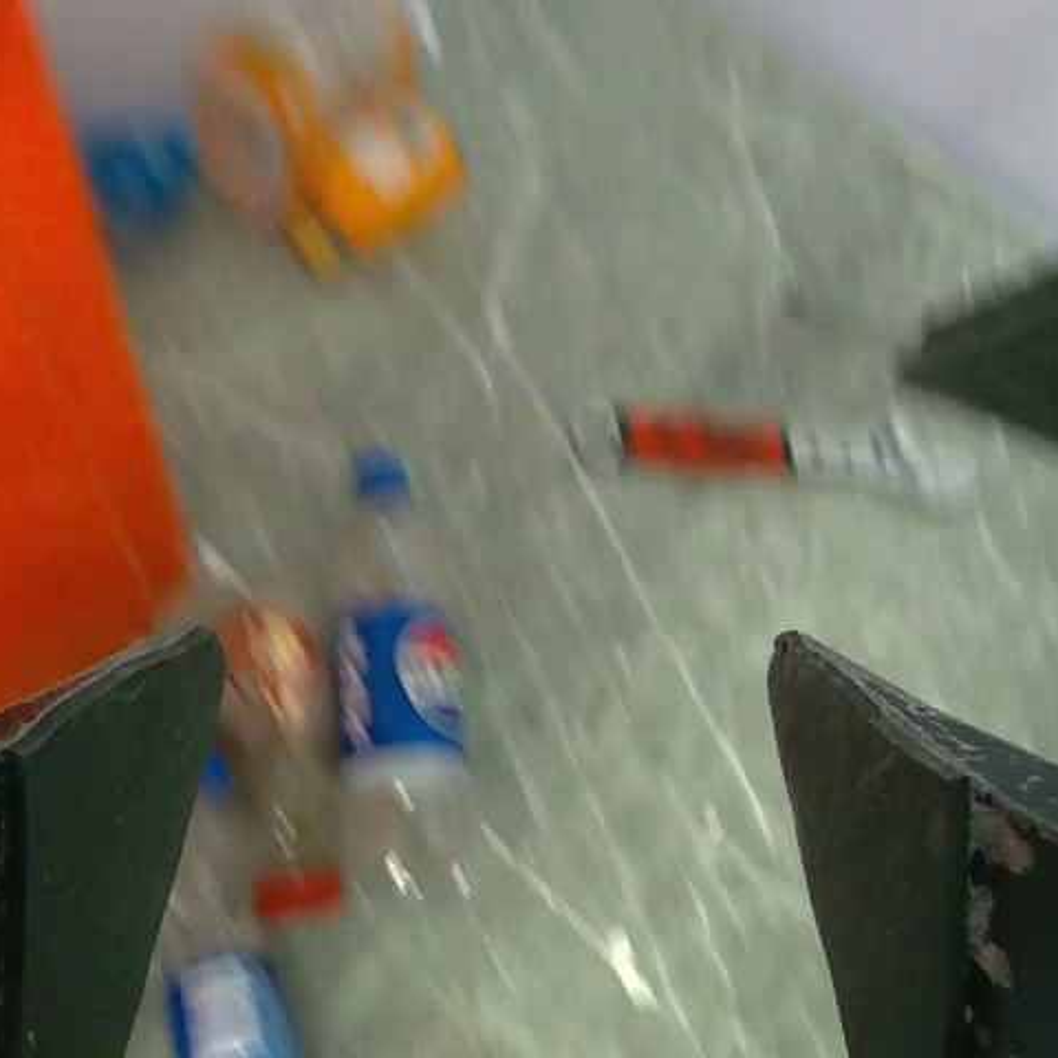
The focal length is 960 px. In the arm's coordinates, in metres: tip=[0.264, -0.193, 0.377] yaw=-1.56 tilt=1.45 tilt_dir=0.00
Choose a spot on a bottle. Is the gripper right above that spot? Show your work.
Bottle: pixel (400, 695)
Spot straight below the gripper: (443, 968)
Offset right in the picture ≈ -0.028 m
Offset up in the picture ≈ 0.107 m
Picture right, in the arm's axes = (cos(yaw), sin(yaw)) = (cos(-1.56), sin(-1.56)) = (0.011, -1.000)
Picture up, in the arm's axes = (-sin(yaw), cos(yaw)) = (1.000, 0.011)
Move = offset right · picture right + offset up · picture up = -0.028 · (0.011, -1.000) + 0.107 · (1.000, 0.011) = (0.107, 0.029) m
Goal = tip + move = (0.264, -0.193) + (0.107, 0.029) = (0.371, -0.164) m
Distance to move = √(0.107² + 0.029²) = 0.111 m
Lined up (within 0.02 m)? 0.111 ≥ 0.02, so no
